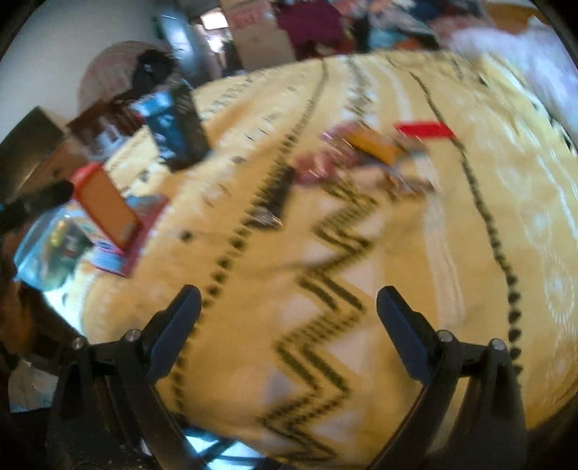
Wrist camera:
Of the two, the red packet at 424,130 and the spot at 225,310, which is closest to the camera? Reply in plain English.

Out of the red packet at 424,130 and the spot at 225,310, closest to the camera is the spot at 225,310.

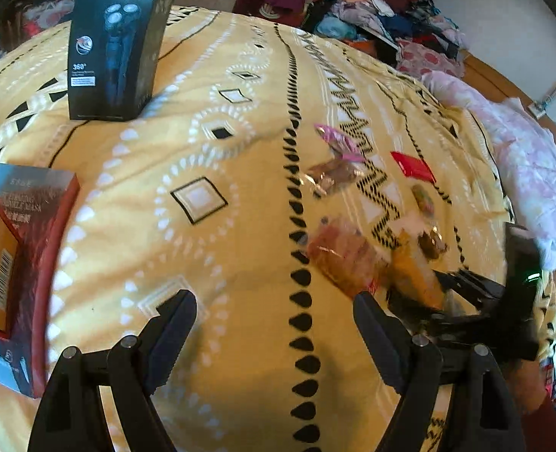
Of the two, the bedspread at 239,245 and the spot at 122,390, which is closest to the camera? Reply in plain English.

Out of the bedspread at 239,245 and the spot at 122,390, closest to the camera is the spot at 122,390.

